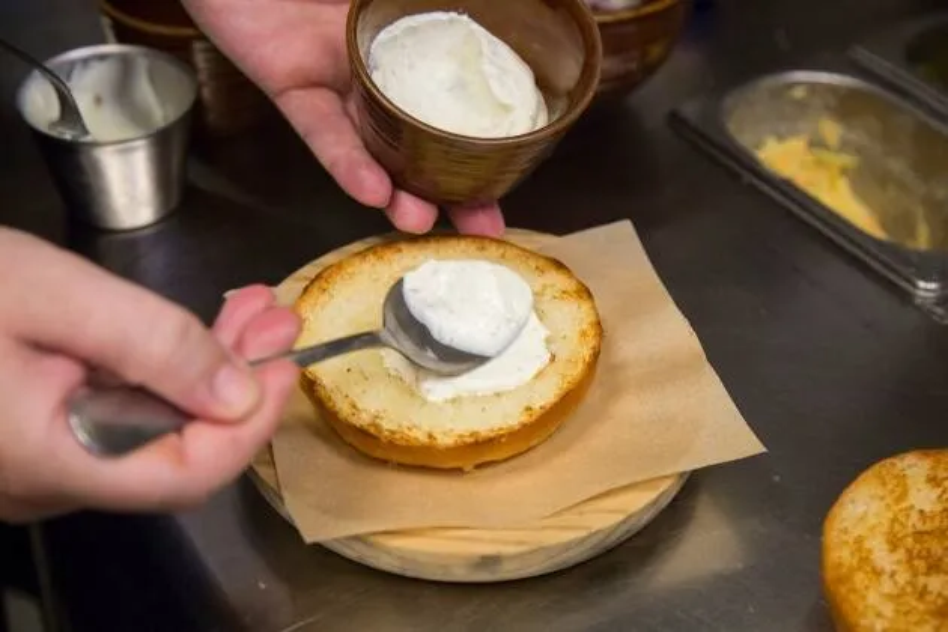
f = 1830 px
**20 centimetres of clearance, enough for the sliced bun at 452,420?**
yes

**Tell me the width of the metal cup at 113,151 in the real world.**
roughly 8.2 centimetres

